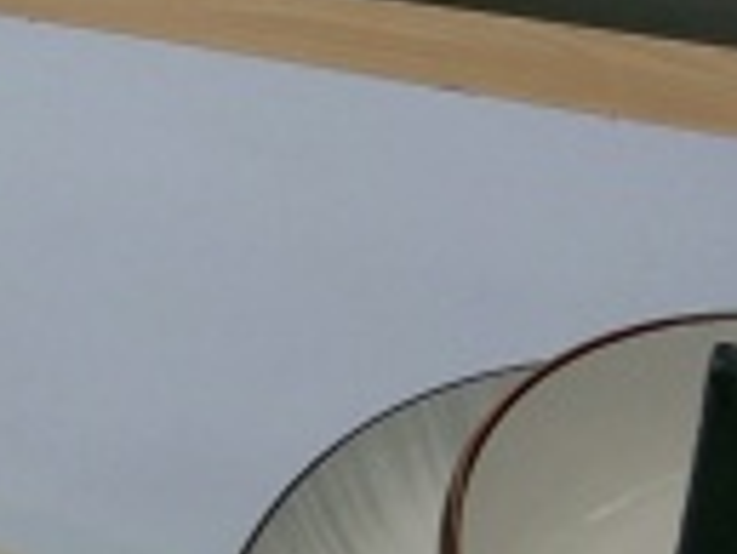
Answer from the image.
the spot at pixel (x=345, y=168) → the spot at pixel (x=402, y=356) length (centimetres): 8
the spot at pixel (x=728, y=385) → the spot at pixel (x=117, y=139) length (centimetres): 30
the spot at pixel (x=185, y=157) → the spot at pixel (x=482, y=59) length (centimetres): 14
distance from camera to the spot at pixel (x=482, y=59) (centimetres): 47
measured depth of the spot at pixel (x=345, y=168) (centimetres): 38
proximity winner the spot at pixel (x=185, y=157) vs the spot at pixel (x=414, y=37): spot at pixel (x=185, y=157)
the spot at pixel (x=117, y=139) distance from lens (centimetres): 38
